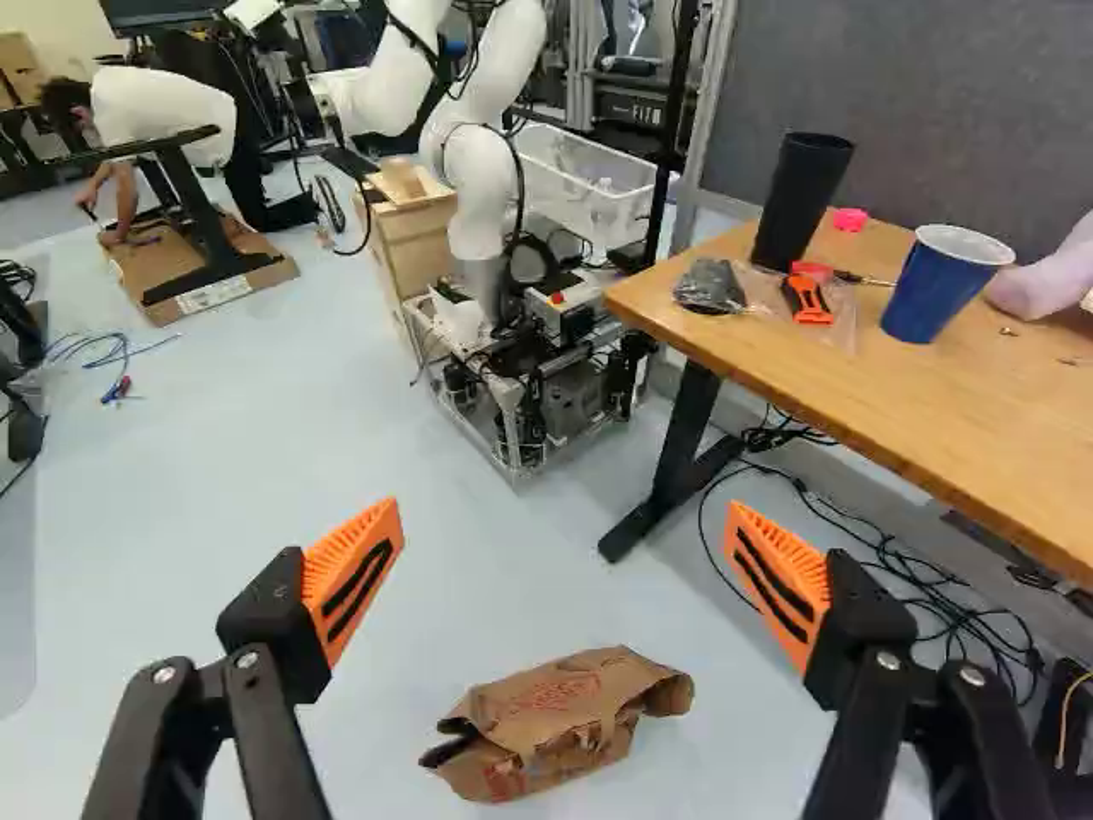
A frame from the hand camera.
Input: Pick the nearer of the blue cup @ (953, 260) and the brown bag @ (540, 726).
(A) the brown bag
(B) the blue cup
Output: B
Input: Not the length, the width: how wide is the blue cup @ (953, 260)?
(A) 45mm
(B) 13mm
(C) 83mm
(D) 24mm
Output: C
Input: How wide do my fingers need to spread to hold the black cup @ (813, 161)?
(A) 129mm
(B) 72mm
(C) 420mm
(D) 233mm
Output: B
